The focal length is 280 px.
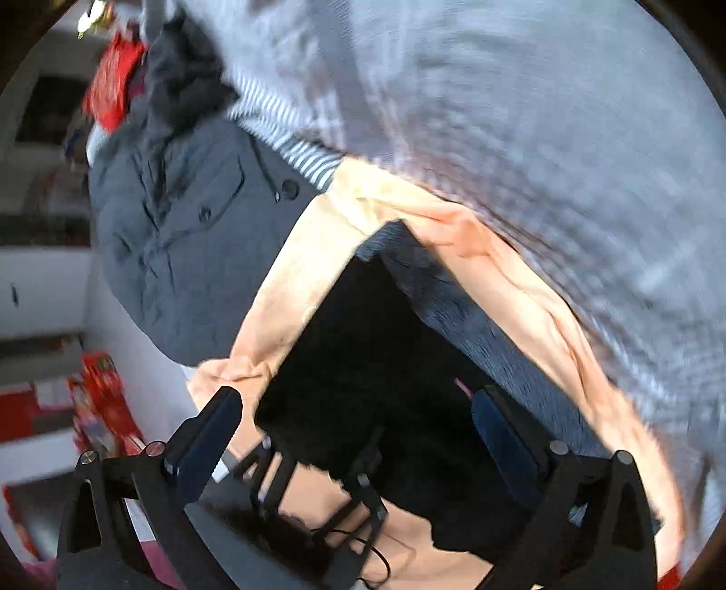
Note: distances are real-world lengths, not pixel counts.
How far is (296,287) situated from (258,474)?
195mm

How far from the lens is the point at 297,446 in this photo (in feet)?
0.50

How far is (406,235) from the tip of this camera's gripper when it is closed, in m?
0.13

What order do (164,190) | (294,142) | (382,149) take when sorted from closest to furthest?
(382,149), (294,142), (164,190)

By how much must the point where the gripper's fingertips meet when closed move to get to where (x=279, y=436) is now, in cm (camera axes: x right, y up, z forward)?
(-4.9, -4.1, 2.4)

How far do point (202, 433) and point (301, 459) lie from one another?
9.3 centimetres

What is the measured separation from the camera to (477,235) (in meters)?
0.23

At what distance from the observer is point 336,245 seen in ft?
0.91

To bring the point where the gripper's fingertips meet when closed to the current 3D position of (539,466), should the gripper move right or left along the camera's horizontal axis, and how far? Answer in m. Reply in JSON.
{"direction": "right", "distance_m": 0.050}

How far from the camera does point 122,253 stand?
0.39 meters

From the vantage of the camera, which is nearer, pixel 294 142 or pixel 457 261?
pixel 457 261

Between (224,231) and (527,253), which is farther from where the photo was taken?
(224,231)

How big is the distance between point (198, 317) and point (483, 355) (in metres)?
0.38

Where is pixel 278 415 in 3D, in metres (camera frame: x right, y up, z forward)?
(-0.050, -0.066, 0.161)

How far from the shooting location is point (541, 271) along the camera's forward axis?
0.633 ft

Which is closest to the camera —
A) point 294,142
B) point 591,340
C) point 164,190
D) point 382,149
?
point 591,340

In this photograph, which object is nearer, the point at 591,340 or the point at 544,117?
the point at 544,117

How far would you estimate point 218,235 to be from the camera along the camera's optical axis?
1.156 feet

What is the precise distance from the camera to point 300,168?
0.30 metres

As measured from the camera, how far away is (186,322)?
38.2 cm

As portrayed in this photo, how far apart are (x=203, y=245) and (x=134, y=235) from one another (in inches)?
7.82

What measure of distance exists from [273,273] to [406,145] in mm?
189

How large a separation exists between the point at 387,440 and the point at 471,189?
213 millimetres

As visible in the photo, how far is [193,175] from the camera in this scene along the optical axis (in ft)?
1.17

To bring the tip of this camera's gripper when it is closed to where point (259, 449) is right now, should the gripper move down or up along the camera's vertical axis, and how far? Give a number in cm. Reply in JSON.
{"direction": "down", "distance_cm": 5.1}

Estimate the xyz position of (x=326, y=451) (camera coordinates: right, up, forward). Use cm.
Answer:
(-1.9, -8.8, 15.6)

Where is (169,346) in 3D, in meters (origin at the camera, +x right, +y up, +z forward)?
(-0.309, -0.061, 0.379)
